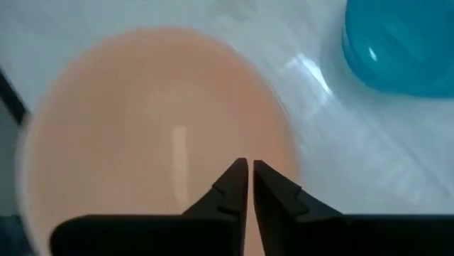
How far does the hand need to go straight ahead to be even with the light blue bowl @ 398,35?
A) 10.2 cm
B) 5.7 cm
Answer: A
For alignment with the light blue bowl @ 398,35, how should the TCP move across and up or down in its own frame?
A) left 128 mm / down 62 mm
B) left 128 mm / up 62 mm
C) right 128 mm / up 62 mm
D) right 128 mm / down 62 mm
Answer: C
